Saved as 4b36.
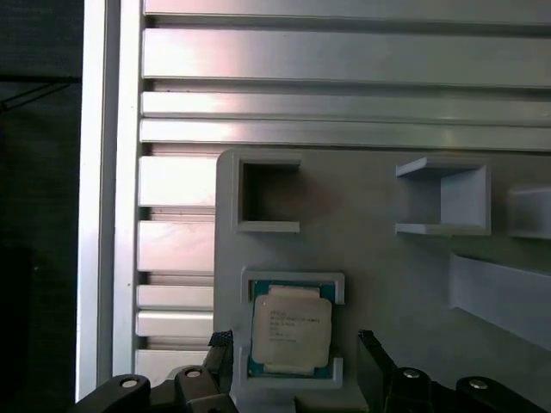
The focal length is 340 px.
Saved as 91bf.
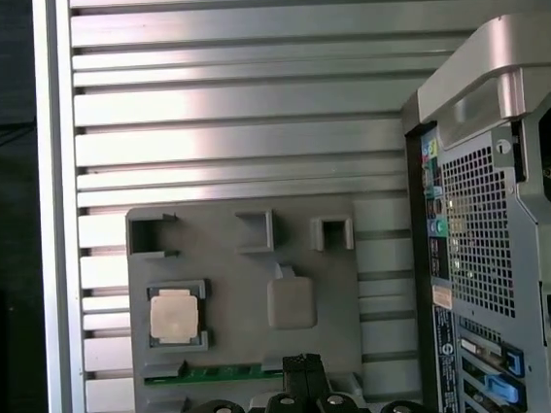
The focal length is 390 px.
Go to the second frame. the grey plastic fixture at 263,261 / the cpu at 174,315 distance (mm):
96
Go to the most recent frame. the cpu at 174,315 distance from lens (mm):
350
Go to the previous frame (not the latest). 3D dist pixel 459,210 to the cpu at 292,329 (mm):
111
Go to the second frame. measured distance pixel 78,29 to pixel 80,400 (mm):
365
